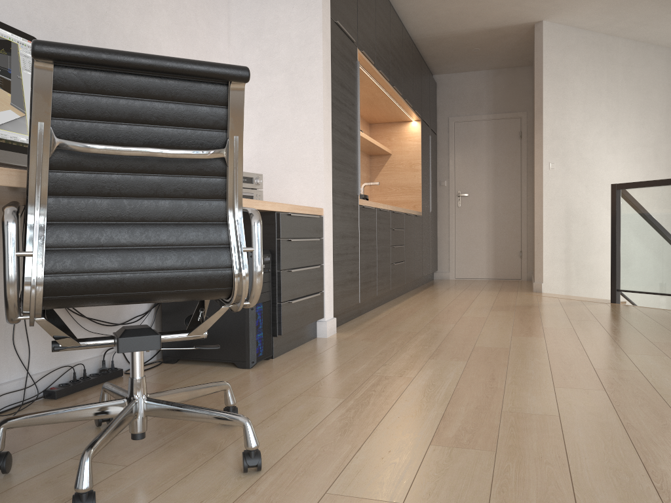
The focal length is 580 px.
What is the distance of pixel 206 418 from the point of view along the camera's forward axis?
4.80 feet

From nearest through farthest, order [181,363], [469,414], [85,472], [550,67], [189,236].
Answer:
1. [85,472]
2. [189,236]
3. [469,414]
4. [181,363]
5. [550,67]

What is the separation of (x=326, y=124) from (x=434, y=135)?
4.36 m

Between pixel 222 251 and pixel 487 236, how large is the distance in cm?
644

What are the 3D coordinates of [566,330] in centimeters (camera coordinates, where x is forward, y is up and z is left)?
(354, -48, -141)

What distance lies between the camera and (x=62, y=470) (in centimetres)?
148

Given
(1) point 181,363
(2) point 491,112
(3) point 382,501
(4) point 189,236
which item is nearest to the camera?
(3) point 382,501

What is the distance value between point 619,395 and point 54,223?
76.0 inches

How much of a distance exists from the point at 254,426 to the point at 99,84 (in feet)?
3.56

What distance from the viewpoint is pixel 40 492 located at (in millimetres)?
1350

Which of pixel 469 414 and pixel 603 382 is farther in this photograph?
pixel 603 382

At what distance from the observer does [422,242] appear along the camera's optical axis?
6574 mm

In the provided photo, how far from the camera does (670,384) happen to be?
2.26 m

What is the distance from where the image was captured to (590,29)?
6.00 metres

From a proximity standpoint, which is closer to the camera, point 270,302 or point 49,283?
point 49,283

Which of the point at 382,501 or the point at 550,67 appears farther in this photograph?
the point at 550,67

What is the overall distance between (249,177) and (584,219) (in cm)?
430

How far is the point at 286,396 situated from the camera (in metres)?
2.14

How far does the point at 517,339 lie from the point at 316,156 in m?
1.54

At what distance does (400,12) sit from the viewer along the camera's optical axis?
216 inches

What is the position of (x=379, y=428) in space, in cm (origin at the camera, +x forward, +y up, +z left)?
(178, -54, -14)

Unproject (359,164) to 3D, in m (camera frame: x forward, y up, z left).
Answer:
(4.06, 0.61, -0.17)

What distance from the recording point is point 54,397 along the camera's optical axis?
6.96 feet
